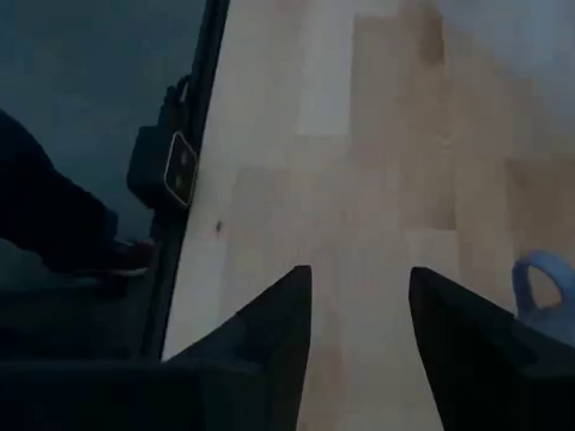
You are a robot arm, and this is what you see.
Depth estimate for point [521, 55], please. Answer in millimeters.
350 mm
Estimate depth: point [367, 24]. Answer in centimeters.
36.8 cm
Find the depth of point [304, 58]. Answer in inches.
14.0 in
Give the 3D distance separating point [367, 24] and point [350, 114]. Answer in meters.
0.106 m
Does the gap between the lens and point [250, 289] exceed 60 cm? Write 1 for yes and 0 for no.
0
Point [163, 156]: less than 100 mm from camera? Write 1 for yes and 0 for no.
0
